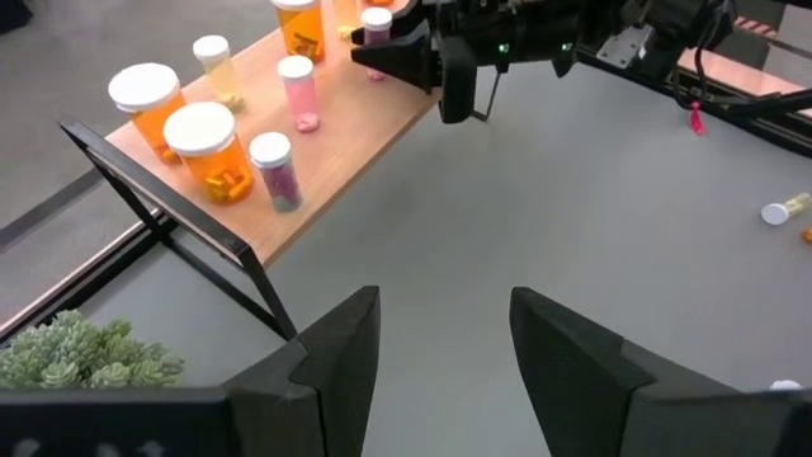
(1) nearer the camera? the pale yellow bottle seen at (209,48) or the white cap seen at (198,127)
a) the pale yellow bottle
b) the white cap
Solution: b)
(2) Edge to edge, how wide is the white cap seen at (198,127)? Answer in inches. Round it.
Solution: 2 inches
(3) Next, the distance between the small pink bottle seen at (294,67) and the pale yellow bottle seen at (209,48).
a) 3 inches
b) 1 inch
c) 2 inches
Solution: a)
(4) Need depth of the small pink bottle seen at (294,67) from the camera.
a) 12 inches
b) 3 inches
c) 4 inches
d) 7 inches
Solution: a)
